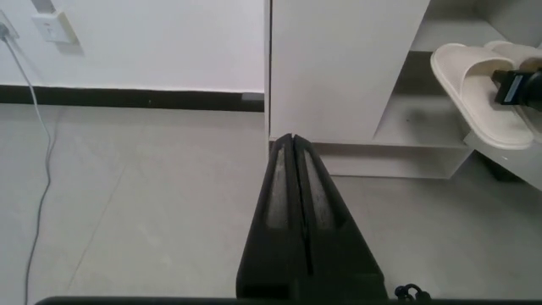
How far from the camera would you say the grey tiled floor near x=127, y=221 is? As far as I can tell, the grey tiled floor near x=127, y=221 is 0.632 m from the camera.
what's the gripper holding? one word Nothing
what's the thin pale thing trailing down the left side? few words a white power cable
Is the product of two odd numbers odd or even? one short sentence The product of two odd numbers is always odd.
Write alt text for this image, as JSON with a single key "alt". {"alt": "Wrist camera view of a black gripper over a pale floor, with a white cabinet and shelves against the wall"}
